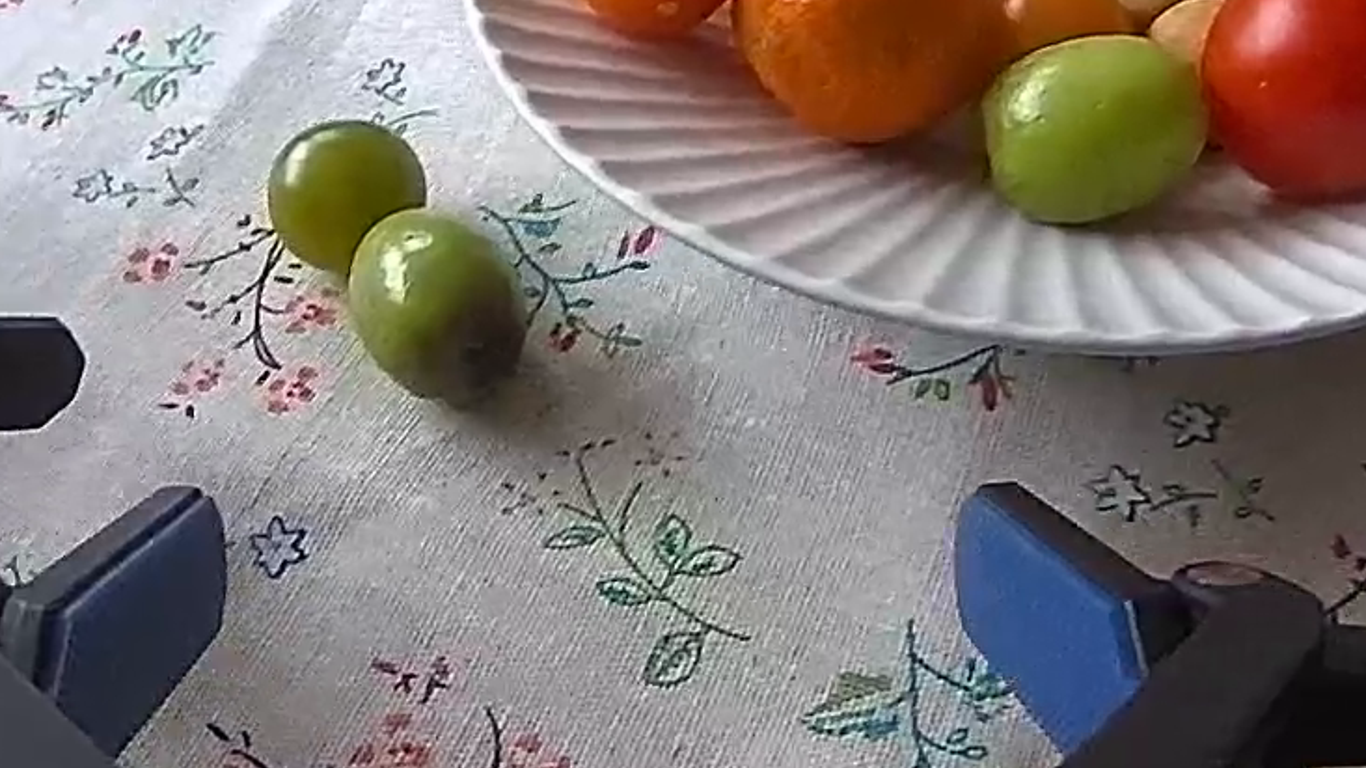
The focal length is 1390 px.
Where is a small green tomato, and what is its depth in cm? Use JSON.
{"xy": [1091, 131], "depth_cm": 19.1}
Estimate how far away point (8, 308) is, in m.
0.245
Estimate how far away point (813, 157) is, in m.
0.219
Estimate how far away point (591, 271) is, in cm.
23.8
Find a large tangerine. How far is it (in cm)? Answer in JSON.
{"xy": [865, 10], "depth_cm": 20.3}
